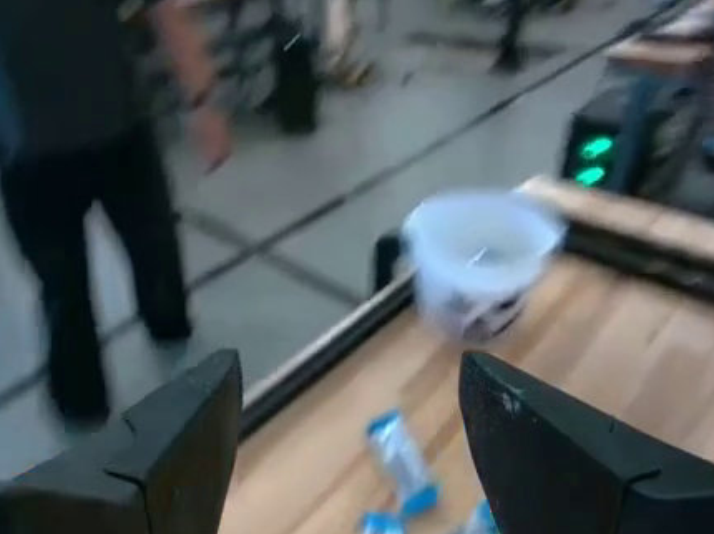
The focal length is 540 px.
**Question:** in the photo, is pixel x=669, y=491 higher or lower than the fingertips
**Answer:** lower

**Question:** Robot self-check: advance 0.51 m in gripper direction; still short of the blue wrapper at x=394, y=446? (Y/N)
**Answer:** N

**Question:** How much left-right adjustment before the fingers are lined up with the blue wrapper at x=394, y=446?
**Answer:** 0.063 m right

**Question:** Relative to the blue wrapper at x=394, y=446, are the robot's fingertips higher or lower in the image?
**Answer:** higher

